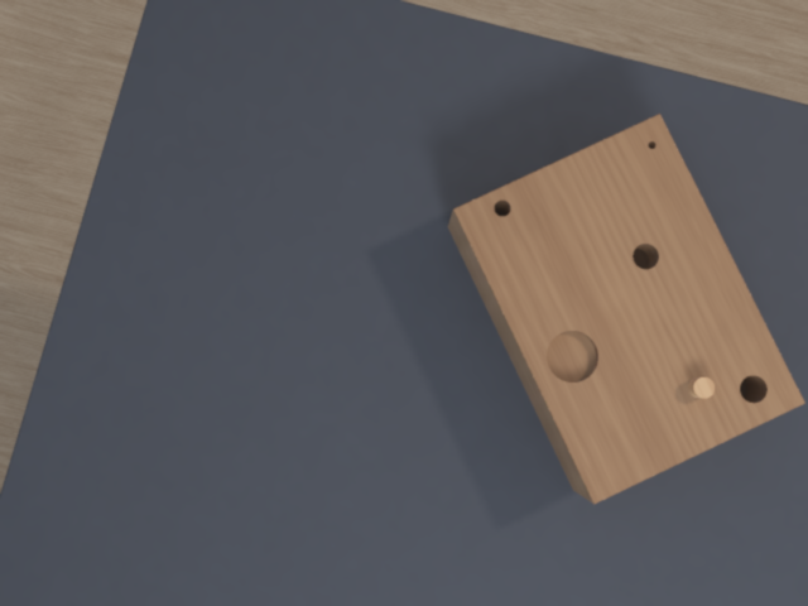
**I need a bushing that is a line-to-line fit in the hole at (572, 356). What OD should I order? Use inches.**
1.3

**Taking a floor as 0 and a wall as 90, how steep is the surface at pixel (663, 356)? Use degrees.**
0

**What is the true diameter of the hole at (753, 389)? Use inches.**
0.7

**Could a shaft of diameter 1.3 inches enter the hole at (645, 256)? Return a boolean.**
False

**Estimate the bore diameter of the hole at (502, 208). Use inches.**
0.4

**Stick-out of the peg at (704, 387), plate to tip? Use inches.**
0.4

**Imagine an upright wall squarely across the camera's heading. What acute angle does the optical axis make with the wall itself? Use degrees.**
5

